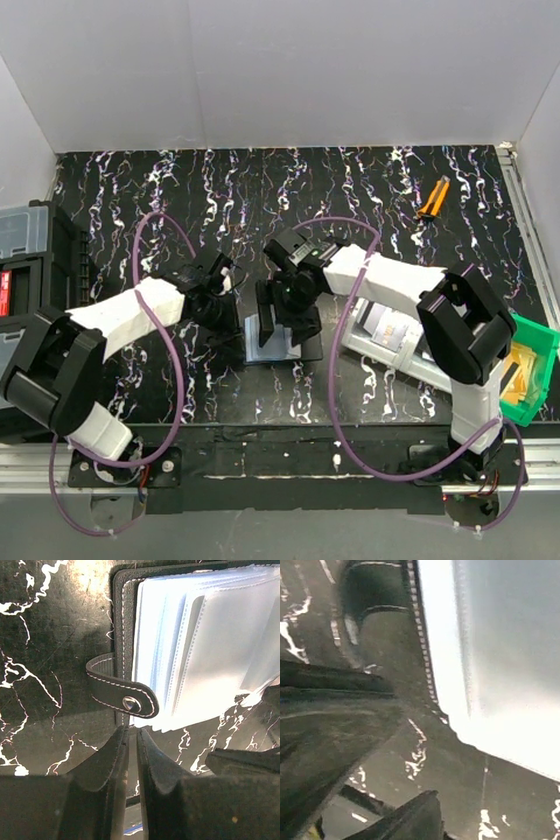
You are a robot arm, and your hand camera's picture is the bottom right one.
Question: How far back from the lens is the sleeves located at (555, 630)?
Answer: 13.6 cm, roughly.

Question: farther from camera: the spot at (323, 634) than the spot at (298, 704)? Yes or no?
Answer: yes

Question: From the viewpoint of this shot, is the spot at (311, 792) under 7 cm away? Yes or no?
Answer: no

Question: Tell me the distance from the camera to the spot at (377, 683).
Answer: That's 17.9 cm.

